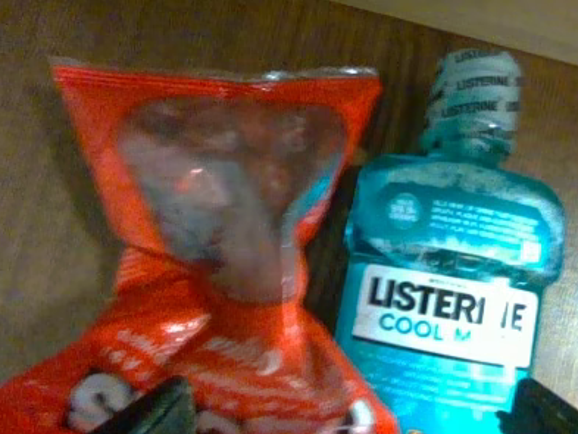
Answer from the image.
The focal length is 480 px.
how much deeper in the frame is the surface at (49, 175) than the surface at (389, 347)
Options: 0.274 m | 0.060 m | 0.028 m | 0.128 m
0.060 m

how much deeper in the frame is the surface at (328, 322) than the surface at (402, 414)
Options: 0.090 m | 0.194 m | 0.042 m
0.042 m

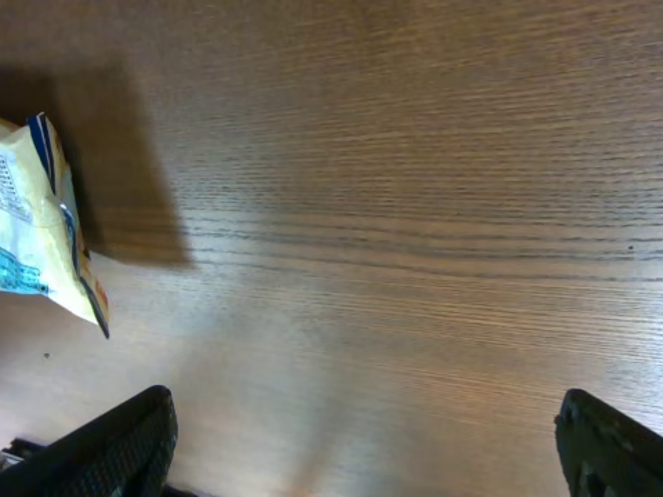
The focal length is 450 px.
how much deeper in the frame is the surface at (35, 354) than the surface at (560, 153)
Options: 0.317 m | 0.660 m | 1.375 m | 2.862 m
0.317 m

